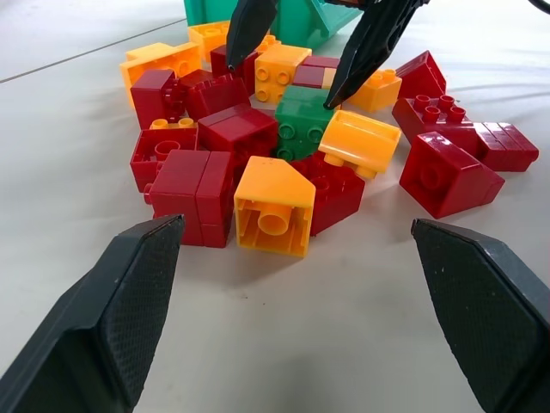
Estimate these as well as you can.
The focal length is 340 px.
Input: Report the depth value at pixel x=311, y=255. A rough figure will do. Tell me briefly.
Output: Looks like 0.15 m.
Input: Tell me how far into the scene pixel x=386, y=88 sits, measured from the camera. A rough figure will do. Tell me briefly.
Output: Roughly 0.24 m from the viewpoint.
Input: In three-dimensional space, how far apart are pixel x=386, y=88 and pixel x=469, y=186? A rough figure will do. Tell me briefly.
Output: Close to 0.11 m.
Input: Where along the depth axis is pixel x=26, y=282, counting from the camera? A rough figure will do. Tell me briefly.
Output: I'd say 0.14 m.
Input: Of the two, pixel x=469, y=186 and pixel x=310, y=348, which is closest to the camera? Tell me briefly.
Output: Pretty sure it's pixel x=310, y=348.
Input: Tell me how far into the scene pixel x=339, y=359 sits, measured from the camera. A rough figure will do. Tell me briefly.
Output: Roughly 0.12 m from the viewpoint.
Input: What's the distance from my viewpoint to pixel x=253, y=170? A rough figure will do. Tell me briefly.
Output: 0.14 m.
